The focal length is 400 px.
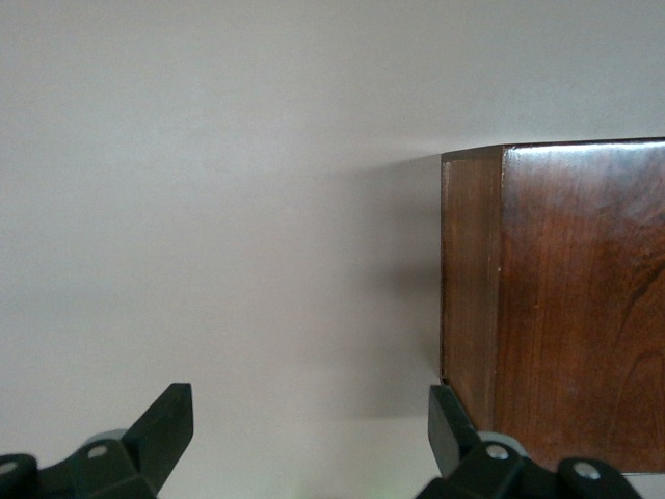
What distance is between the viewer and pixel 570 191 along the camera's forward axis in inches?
14.31

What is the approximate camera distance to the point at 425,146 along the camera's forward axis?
561 mm

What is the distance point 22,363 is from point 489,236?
0.712 metres

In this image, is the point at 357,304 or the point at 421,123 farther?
the point at 357,304

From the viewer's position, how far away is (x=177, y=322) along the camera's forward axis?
2.020ft

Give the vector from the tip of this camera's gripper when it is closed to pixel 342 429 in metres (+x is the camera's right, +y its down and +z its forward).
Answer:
(0.021, 0.223, 0.487)

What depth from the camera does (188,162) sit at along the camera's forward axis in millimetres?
567

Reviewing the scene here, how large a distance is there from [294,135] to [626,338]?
17.88 inches

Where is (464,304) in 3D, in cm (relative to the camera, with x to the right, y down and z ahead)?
(15.9, 6.2, 49.5)

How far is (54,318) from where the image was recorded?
24.18 inches

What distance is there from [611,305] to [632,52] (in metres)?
0.376

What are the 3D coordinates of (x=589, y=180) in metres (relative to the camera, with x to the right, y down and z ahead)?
(0.230, -0.067, 0.362)

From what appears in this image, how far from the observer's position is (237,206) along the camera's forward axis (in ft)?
1.901

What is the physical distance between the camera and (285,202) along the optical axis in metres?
0.578

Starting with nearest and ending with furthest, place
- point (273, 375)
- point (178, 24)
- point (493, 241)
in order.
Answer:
point (493, 241), point (178, 24), point (273, 375)

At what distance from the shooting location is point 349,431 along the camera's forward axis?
65.2cm

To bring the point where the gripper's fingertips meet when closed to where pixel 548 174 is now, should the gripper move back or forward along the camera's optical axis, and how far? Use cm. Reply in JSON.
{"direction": "forward", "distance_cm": 19.6}

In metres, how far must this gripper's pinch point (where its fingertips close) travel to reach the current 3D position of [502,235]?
0.277

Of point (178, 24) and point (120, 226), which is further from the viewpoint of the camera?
point (120, 226)

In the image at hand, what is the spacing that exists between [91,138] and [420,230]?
1.584ft

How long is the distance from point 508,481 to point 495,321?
0.319 metres

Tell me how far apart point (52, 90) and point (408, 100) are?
1.605ft

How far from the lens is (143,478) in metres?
0.086

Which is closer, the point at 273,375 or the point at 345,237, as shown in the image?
the point at 345,237

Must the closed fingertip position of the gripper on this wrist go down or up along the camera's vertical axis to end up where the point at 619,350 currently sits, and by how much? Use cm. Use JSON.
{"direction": "down", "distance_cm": 3.3}

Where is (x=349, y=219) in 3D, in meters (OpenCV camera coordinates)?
(0.020, -0.049, 0.582)

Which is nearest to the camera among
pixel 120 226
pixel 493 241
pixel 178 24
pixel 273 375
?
pixel 493 241
